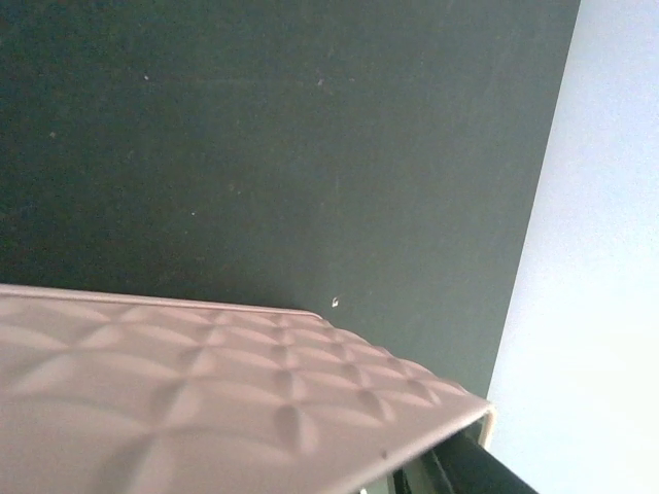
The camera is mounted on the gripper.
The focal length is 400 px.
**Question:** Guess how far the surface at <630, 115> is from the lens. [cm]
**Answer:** From the viewpoint of this photo, the surface at <630, 115> is 27.6 cm away.

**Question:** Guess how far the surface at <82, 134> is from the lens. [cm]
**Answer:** From the viewpoint of this photo, the surface at <82, 134> is 5.6 cm away.

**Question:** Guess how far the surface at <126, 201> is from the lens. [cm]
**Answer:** From the viewpoint of this photo, the surface at <126, 201> is 6.3 cm away.

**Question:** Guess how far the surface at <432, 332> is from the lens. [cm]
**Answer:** From the viewpoint of this photo, the surface at <432, 332> is 18.9 cm away.

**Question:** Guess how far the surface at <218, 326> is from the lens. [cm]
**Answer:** From the viewpoint of this photo, the surface at <218, 326> is 6.9 cm away.

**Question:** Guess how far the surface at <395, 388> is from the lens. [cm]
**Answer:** From the viewpoint of this photo, the surface at <395, 388> is 6.5 cm away.

